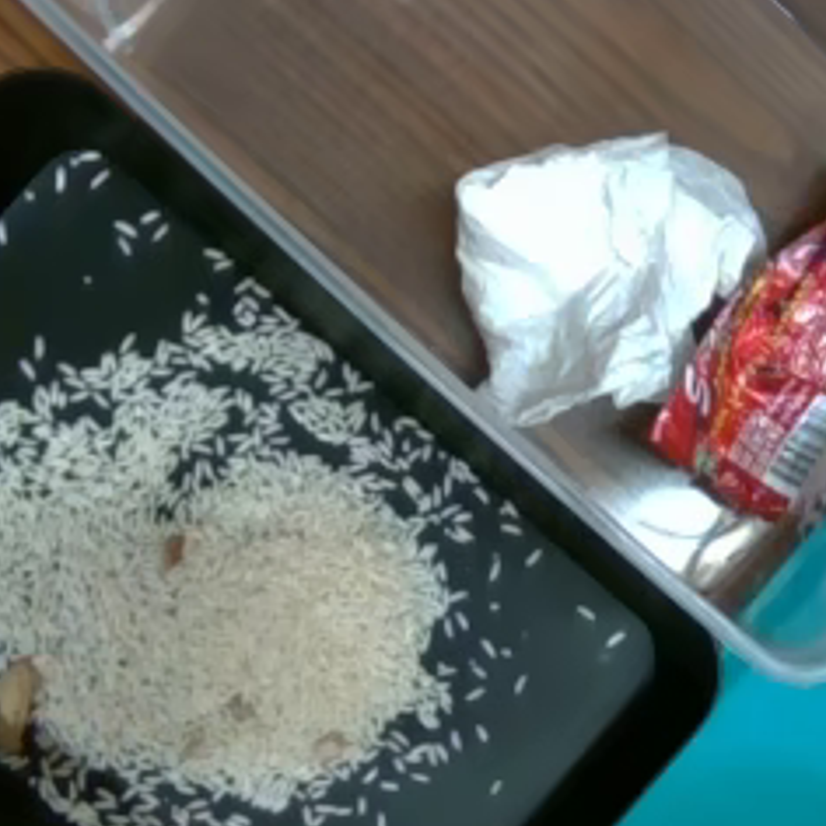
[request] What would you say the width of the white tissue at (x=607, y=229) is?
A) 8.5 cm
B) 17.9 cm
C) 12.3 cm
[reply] A) 8.5 cm
